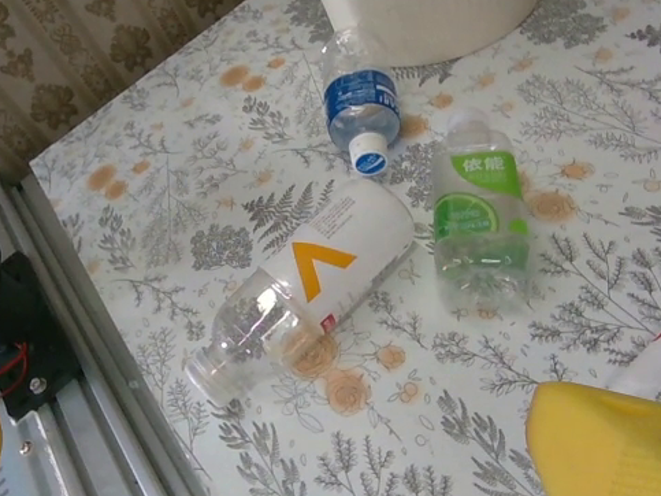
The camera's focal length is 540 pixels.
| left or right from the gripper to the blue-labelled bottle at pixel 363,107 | right |
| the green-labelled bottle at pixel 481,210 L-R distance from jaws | right: 5.7 inches |
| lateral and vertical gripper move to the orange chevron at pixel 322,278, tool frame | right: 1.7 inches, down: 4.7 inches |
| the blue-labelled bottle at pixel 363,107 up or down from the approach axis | down |
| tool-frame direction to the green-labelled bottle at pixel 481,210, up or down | down |
